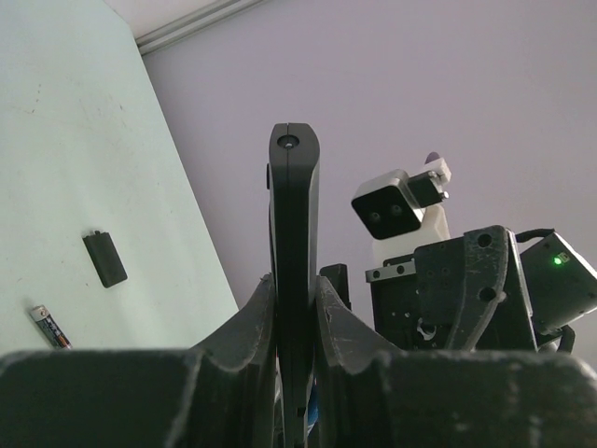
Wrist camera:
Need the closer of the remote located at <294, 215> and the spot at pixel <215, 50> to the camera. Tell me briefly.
Pretty sure it's the remote located at <294, 215>.
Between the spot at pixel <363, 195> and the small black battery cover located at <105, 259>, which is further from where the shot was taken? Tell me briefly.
I think the small black battery cover located at <105, 259>.
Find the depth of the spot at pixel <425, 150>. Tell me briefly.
Looks like 0.735 meters.
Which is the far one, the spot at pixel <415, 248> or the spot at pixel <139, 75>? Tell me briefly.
The spot at pixel <139, 75> sits farther back.
